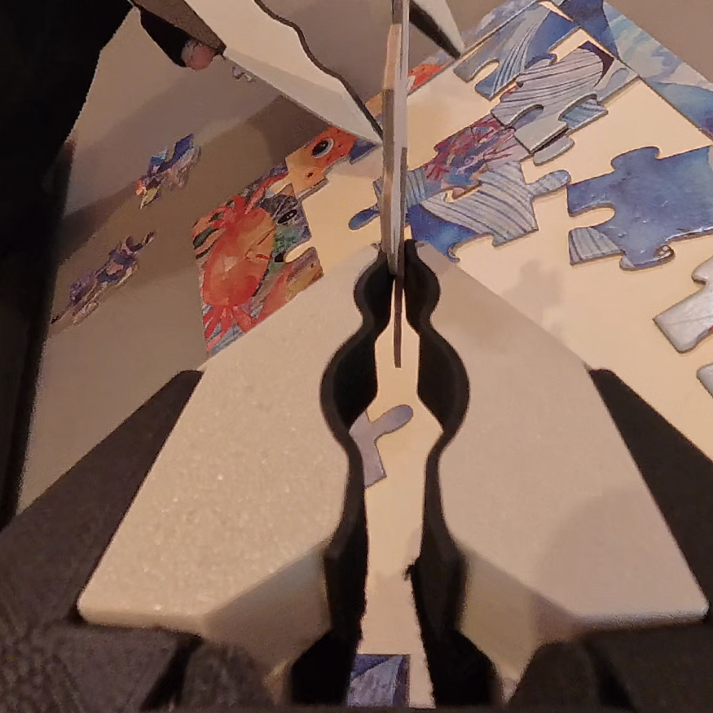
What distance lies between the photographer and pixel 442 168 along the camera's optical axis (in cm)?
26.0

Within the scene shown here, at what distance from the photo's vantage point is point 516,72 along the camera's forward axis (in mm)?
264

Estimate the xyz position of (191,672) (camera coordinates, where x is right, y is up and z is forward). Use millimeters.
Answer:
(-14, -28, 62)

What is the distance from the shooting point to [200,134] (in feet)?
1.284

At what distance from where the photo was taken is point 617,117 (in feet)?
0.733

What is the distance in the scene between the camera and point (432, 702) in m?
0.171

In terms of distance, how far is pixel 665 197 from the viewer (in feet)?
0.647

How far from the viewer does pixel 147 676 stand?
6.2 centimetres

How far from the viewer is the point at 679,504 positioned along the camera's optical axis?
0.075 metres

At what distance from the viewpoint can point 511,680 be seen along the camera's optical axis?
81mm
